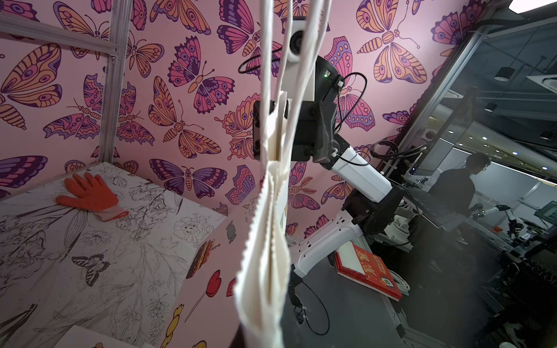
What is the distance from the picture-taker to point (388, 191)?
0.45 meters

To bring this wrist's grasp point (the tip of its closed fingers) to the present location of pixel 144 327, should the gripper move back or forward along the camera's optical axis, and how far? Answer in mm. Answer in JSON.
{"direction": "forward", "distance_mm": 312}

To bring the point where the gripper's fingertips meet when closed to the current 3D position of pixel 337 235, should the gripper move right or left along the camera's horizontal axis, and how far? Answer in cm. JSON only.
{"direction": "right", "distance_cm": 17.1}

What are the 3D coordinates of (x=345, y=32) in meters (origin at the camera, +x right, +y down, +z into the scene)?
(0.229, -0.388, 0.584)

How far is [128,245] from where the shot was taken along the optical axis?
536 mm

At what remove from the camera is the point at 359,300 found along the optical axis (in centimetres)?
70.1

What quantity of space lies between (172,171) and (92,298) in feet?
1.50

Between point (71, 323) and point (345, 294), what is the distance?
737 mm

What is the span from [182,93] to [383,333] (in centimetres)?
100.1

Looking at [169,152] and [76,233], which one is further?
[169,152]

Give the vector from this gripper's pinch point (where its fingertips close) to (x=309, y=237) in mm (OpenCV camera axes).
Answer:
(110, 123, 442)

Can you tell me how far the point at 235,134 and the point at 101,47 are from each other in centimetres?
46.3

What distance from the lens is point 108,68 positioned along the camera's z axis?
65.9cm

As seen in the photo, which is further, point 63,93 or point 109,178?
point 109,178

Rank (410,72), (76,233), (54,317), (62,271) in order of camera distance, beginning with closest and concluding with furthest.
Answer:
(54,317)
(62,271)
(76,233)
(410,72)

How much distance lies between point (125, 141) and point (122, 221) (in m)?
0.34

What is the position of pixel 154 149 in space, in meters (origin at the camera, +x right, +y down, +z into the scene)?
(-0.451, -0.079, 0.771)

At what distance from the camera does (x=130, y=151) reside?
78.6cm

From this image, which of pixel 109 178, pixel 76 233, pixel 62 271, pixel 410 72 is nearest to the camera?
pixel 62 271

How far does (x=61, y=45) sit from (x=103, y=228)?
47.3 centimetres

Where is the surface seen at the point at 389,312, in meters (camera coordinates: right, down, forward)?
(0.439, 0.484, 0.712)

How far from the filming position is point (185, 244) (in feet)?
1.99

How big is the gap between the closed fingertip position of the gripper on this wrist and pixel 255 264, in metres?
0.02

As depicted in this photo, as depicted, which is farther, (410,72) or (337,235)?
(410,72)

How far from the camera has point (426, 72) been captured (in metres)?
0.59

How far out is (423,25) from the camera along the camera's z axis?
55.8cm

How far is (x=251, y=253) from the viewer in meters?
0.08
